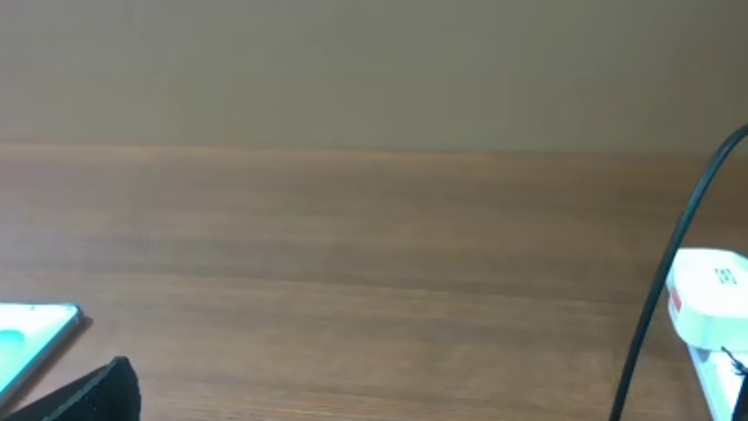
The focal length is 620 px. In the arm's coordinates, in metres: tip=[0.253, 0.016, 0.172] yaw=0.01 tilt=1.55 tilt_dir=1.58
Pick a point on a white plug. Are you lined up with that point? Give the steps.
White plug: pixel (745, 313)
Where the gripper would land if lowered vertically: below the image
Gap right in the image ≈ 0.160 m
Gap up in the image ≈ 0.189 m
Image right, in the arm's axes = (cos(yaw), sin(yaw)) = (cos(0.01), sin(0.01)) = (1.000, 0.010)
Image up, in the arm's axes = (-sin(yaw), cos(yaw)) = (-0.010, 1.000)
Move = gap right × image right + gap up × image up = 0.160 × (1.000, 0.010) + 0.189 × (-0.010, 1.000) = (0.158, 0.191) m
New position = tip + move = (0.253, 0.016) + (0.158, 0.191) = (0.411, 0.207) m
Distance to move = √(0.158² + 0.191²) = 0.248 m
Lined up (within 0.02 m)? 0.248 ≥ 0.02, so no
